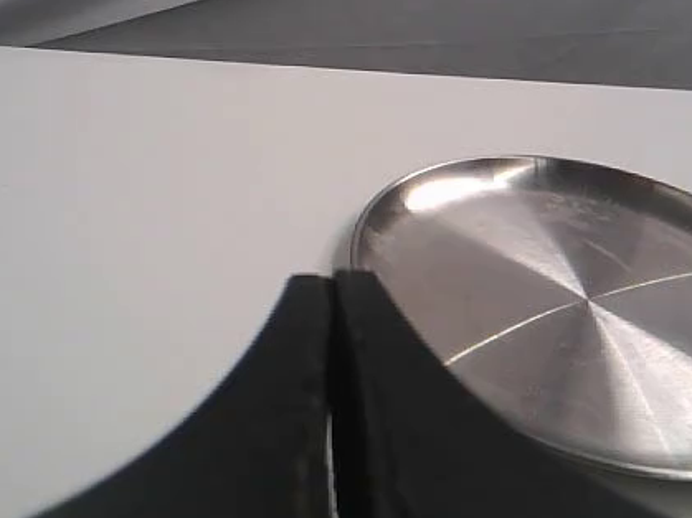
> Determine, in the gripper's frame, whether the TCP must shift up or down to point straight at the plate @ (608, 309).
down
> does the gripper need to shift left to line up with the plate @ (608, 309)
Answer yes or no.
no
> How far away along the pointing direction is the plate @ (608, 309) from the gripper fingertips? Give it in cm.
27.6 cm
